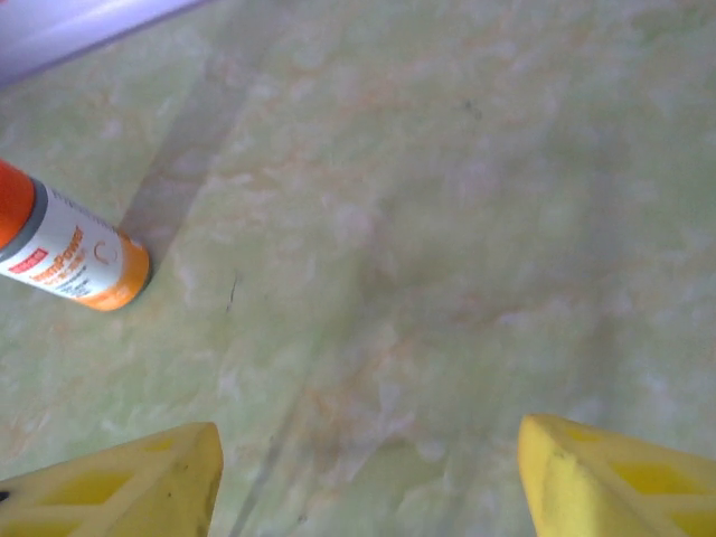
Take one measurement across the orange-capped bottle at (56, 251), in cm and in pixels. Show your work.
True span ≈ 5.0 cm
Endpoints: (36, 286), (82, 208)
Span in the image = √((82 − 36)² + (286 − 208)²) = 91 px
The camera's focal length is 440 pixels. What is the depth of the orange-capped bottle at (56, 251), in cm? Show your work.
Depth = focal length × true span / span in the image = 440 × 5.0 / 91 = 24.2 cm
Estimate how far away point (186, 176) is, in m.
0.32
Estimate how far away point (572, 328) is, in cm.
21.6
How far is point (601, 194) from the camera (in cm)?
23.7
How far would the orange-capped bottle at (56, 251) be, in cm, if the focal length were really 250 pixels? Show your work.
Depth = focal length × true span / span in the image = 250 × 5.0 / 91 = 13.7 cm
